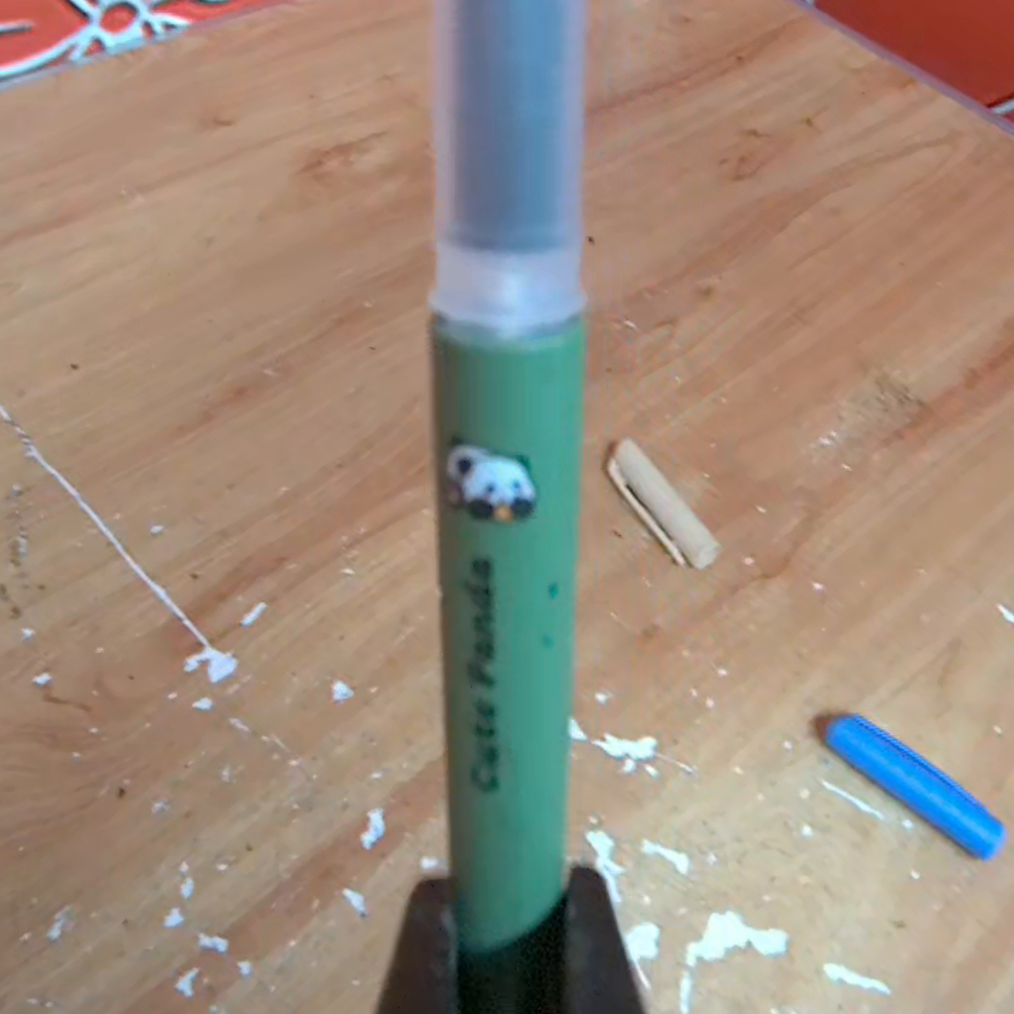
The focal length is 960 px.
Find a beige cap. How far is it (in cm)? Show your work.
Position in the image: (664, 505)
Edge pixels: (612, 448), (708, 566)
Size in pixels = sqrt((708 - 612)^2 + (566 - 448)^2) = 152 px
Physical size ≈ 5.8 cm
Distance from the camera = focal length * physical size / size in pixels = 960 * 5.8 / 152 = 36.6 cm
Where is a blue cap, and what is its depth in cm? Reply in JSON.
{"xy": [913, 784], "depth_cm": 31.5}
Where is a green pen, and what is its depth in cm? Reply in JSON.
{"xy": [507, 595], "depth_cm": 7.6}
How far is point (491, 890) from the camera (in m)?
0.084
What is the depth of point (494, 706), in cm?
7.9
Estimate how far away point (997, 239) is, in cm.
51.8
